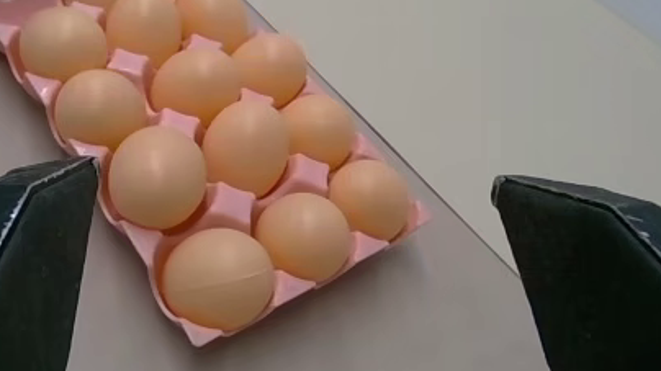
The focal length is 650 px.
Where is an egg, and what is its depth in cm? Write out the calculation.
Pixel: (218, 277)
Endpoints: (167, 261), (272, 296)
Size in the image = sqrt((272 - 167)^2 + (296 - 261)^2) = 111 px
Physical size: about 4.2 cm
Distance from the camera = focal length * physical size / size in the image = 650 * 4.2 / 111 = 24.6 cm
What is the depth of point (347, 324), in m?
0.288
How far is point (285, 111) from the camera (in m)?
0.317
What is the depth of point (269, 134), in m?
0.289
